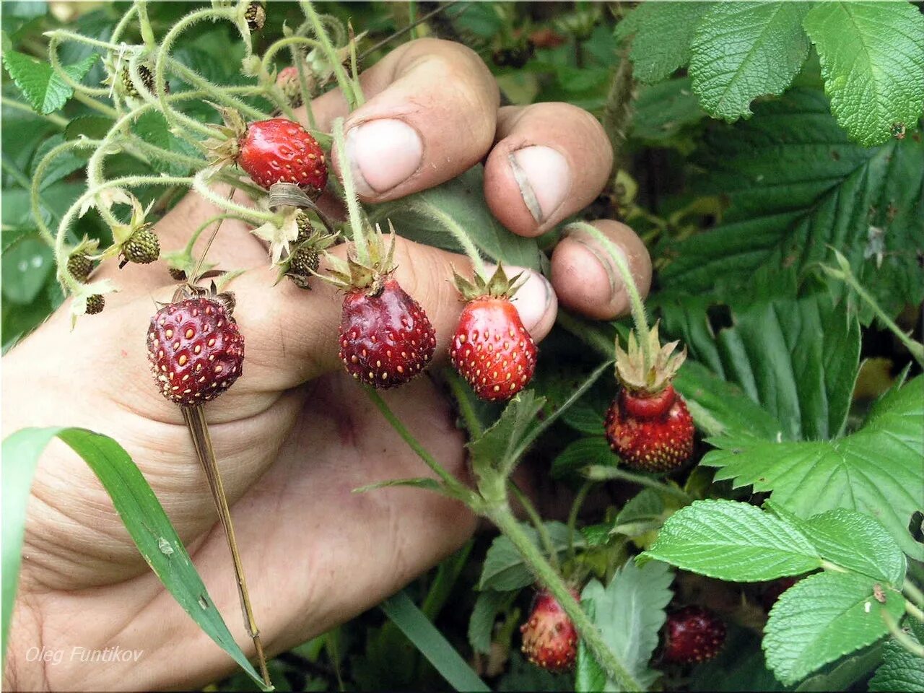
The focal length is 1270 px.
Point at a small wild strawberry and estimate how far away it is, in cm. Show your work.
Position in the image: (381, 322)
Edge pixels: (372, 234), (399, 385)
Span in pixels = √((399 − 372)² + (385 − 234)²) = 153 px
Physical span ≈ 2.7 cm
Depth = focal length × physical span ÷ span in pixels = 1270 × 2.7 ÷ 153 = 22.4 cm
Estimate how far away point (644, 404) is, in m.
0.245
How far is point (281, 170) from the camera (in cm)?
23.4
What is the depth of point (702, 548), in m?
0.196
